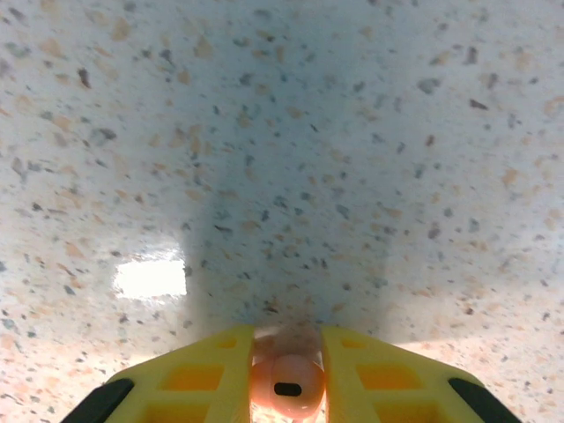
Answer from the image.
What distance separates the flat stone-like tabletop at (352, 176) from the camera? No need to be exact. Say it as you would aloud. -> Seventy-nine millimetres
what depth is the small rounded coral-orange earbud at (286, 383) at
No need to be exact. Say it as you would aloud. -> Eighty-five millimetres
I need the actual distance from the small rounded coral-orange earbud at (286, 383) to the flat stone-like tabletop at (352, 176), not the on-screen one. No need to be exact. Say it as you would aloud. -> Fifty-three millimetres
